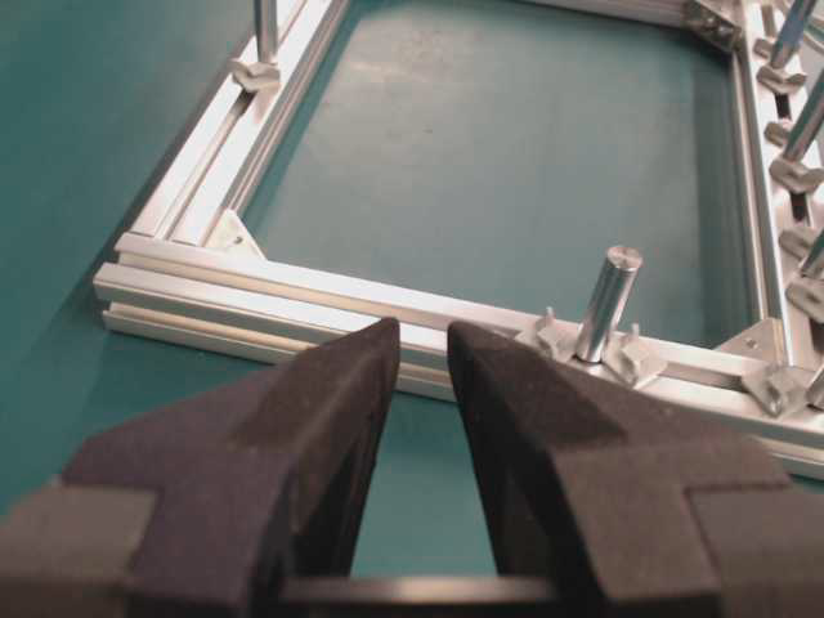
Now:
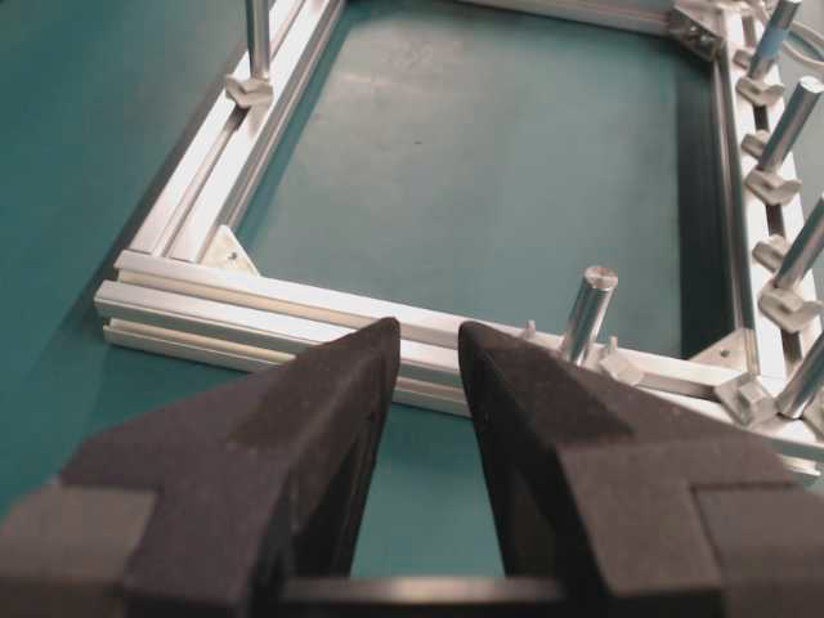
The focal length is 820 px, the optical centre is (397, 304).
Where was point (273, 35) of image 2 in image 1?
[281, 22]
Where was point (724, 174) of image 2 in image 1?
[745, 163]
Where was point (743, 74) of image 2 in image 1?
[764, 63]
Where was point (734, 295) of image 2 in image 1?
[759, 285]
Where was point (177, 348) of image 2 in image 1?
[179, 334]
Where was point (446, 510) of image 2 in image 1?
[460, 504]
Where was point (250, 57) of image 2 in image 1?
[257, 42]
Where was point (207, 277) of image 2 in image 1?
[212, 261]
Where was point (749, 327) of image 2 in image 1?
[776, 317]
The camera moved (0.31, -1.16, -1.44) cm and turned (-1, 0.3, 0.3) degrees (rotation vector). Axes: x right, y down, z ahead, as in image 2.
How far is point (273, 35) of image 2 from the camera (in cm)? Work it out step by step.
Same point in image 1: (281, 22)
Lens distortion: small
With the camera's turn undone = (281, 22) rotated by (1, -0.3, -0.3) degrees = (274, 6)
Disparity in y = 6 - 35 = -29 px
Pixels from centre = 6 - 304 = -298 px
Depth = (focal length * move down - pixels from centre * move ahead) / disparity = (820 * (-1.16) - (-298) * (-1.44)) / (-29) = (-951.2 - 429.12) / (-29) = -1380.32 / (-29) = 47.6 cm
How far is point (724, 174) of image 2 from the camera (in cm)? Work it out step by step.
Same point in image 1: (745, 163)
Lens distortion: small
With the camera's turn undone = (745, 163) rotated by (1, -0.3, -0.3) degrees = (740, 147)
Disparity in y = 147 - 174 = -27 px
Pixels from centre = 147 - 304 = -157 px
Depth = (focal length * move down - pixels from centre * move ahead) / disparity = (820 * (-1.16) - (-157) * (-1.44)) / (-27) = (-951.2 - 226.08) / (-27) = -1177.28 / (-27) = 43.6 cm
